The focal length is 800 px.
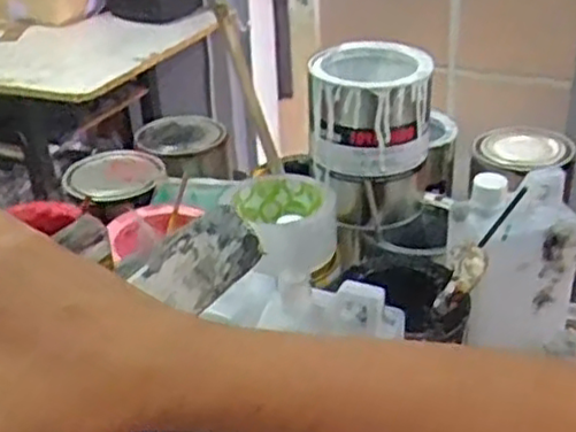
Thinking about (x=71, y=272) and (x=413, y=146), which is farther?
(x=413, y=146)

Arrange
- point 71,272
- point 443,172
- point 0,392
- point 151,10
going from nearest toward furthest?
1. point 0,392
2. point 71,272
3. point 443,172
4. point 151,10

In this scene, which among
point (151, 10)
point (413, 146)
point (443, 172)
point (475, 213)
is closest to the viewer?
point (475, 213)

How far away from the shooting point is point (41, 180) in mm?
1847

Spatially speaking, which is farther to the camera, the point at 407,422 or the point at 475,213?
the point at 475,213

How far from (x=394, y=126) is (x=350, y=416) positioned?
0.378 m

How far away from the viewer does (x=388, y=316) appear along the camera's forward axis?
0.554 m

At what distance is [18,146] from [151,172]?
3.375ft

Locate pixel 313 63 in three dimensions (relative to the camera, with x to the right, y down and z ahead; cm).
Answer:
(2.2, -13.3, 69.6)

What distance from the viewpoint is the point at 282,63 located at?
248.2 cm

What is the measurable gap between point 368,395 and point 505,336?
0.358 metres

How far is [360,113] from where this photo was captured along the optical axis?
659mm

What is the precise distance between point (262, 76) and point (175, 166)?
1.598 metres

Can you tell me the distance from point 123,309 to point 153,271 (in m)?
0.065

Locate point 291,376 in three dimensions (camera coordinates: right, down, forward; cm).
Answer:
(0.1, 6.6, 32.6)

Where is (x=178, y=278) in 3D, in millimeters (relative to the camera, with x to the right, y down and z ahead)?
(-55, 32, 406)

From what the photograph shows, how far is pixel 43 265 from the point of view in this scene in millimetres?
332

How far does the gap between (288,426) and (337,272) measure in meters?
0.335

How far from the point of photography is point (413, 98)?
2.207 ft

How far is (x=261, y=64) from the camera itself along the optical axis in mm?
2427

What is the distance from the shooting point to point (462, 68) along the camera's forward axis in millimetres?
2154

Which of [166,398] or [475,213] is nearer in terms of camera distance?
[166,398]

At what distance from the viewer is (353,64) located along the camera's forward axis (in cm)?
76.4
